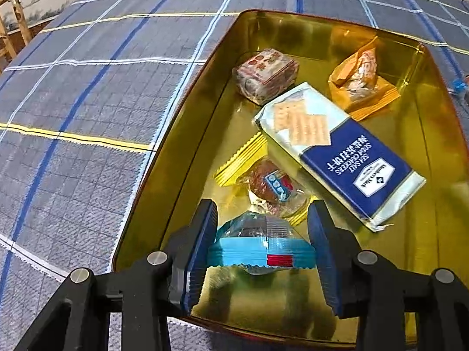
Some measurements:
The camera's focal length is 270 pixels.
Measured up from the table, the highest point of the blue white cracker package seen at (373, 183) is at 0.7 in.
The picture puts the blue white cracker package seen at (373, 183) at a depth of 6.1 in.
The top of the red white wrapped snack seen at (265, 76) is 1.1 in above the table.
